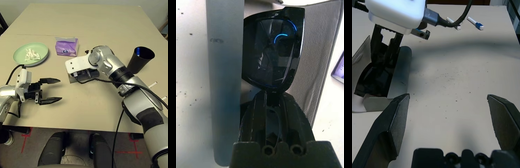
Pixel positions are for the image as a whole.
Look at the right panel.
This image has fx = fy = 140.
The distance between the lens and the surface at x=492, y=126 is 17.0 centimeters.
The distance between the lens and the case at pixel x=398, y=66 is 23.3 centimeters.
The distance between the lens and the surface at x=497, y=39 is 35.5 centimeters.
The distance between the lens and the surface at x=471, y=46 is 33.0 centimeters.
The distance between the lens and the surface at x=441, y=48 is 32.9 centimeters.
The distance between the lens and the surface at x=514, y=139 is 7.7 centimeters.
